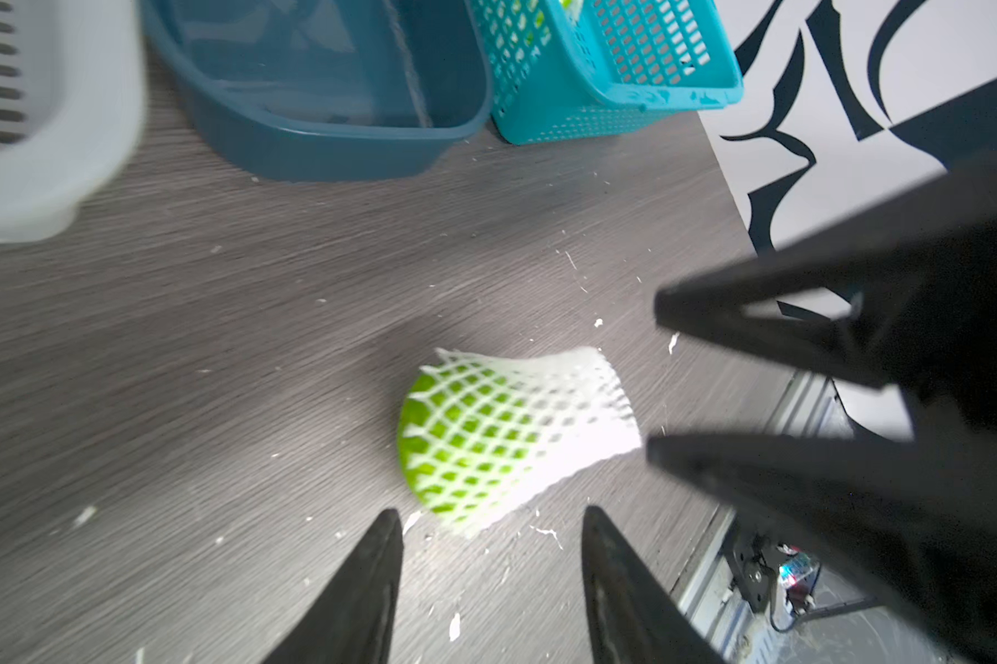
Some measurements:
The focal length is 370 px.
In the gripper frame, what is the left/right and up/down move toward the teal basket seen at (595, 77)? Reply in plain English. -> Move 63 mm to the right and 108 mm up.
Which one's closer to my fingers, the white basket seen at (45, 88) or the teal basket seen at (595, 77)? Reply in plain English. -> The white basket is nearest.
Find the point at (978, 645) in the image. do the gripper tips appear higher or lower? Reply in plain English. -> In the image, the gripper tips appear higher than the point at (978, 645).
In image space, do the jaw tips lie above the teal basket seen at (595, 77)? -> No.
